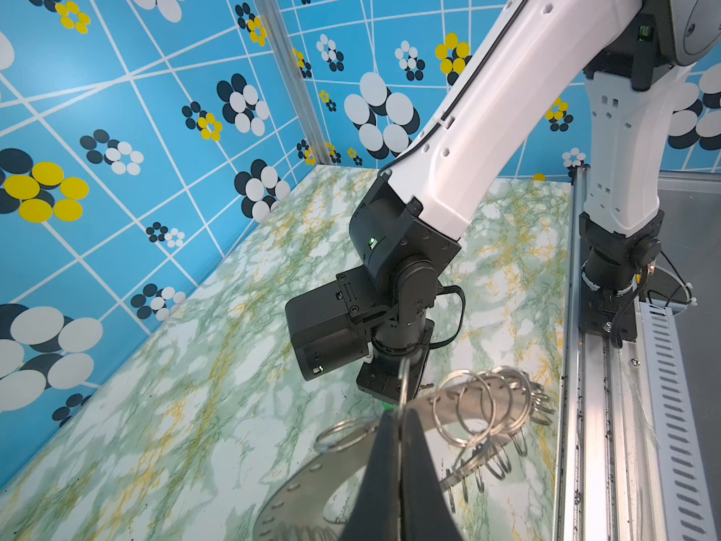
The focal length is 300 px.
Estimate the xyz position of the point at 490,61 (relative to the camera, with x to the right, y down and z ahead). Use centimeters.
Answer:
(8.5, -12.7, 18.2)

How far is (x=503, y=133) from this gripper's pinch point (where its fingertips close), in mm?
182

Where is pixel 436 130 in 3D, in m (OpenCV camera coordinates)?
(0.056, -0.094, 0.208)

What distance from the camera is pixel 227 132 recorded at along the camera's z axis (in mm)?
707

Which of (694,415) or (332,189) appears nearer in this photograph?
(694,415)

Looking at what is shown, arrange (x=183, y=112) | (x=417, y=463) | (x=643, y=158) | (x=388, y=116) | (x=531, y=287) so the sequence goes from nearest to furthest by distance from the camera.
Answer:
(x=417, y=463) < (x=643, y=158) < (x=531, y=287) < (x=183, y=112) < (x=388, y=116)

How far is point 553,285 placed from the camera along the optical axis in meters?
0.475

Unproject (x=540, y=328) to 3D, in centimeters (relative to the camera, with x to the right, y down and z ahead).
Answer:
(27.6, 8.3, 43.6)

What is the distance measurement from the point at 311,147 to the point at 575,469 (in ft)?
3.034

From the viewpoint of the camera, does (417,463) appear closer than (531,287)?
Yes

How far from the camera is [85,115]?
50.8 centimetres

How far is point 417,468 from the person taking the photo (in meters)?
0.071

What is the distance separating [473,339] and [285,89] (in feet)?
2.510

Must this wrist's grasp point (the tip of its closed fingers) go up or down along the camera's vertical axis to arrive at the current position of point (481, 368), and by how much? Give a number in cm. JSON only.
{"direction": "down", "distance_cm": 8.6}

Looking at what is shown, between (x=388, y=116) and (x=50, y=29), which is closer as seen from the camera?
(x=50, y=29)

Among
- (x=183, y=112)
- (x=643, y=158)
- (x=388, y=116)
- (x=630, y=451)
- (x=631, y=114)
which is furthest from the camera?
(x=388, y=116)

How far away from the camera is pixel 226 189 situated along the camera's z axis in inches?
28.89

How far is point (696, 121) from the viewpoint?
48.5 centimetres

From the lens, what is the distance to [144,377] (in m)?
0.573

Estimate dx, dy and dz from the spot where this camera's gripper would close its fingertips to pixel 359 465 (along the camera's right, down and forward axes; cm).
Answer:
(-1.0, 5.7, 8.1)

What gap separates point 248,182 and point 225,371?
436mm

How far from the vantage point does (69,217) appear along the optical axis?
51.9 cm

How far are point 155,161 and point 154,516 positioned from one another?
525mm

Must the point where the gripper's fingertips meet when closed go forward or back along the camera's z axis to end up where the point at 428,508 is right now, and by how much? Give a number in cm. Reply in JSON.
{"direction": "back", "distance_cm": 3.6}

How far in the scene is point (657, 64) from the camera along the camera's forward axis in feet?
0.622

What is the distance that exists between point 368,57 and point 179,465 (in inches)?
32.08

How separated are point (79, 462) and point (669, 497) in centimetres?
75.4
